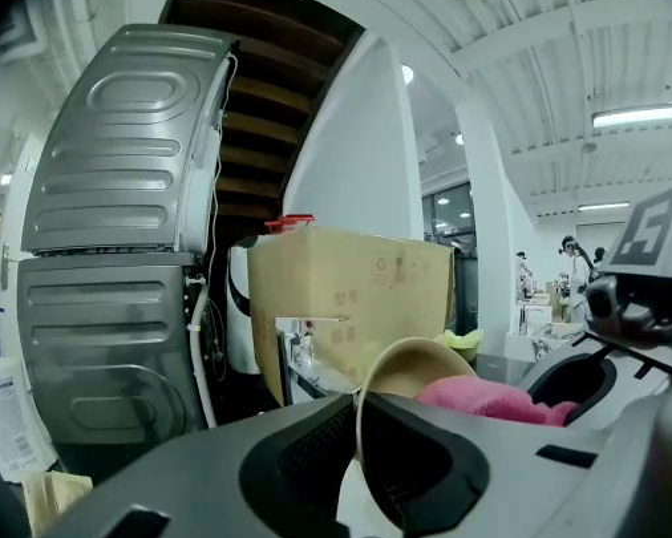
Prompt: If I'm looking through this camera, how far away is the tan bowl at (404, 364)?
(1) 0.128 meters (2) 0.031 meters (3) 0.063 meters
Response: (1) 0.128 meters

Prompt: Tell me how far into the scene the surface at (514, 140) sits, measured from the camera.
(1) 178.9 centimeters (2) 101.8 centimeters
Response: (1) 178.9 centimeters

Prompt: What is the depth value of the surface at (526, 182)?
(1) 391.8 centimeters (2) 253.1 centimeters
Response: (2) 253.1 centimeters

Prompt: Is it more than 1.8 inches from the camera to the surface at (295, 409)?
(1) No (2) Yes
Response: (2) Yes

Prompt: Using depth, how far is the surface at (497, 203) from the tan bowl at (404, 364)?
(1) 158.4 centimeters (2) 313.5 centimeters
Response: (1) 158.4 centimeters

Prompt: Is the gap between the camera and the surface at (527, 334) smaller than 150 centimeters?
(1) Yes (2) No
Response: (1) Yes

